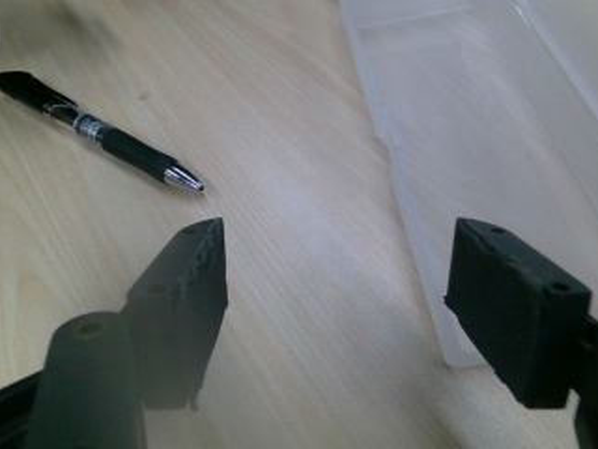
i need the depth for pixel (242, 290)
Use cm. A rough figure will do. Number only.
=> 14
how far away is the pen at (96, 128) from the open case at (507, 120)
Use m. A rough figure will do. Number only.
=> 0.18
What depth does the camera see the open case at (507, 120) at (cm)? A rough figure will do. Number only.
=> 17
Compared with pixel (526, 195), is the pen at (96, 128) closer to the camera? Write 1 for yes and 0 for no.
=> 0
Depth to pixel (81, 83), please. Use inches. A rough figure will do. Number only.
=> 8
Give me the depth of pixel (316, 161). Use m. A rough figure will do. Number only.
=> 0.17
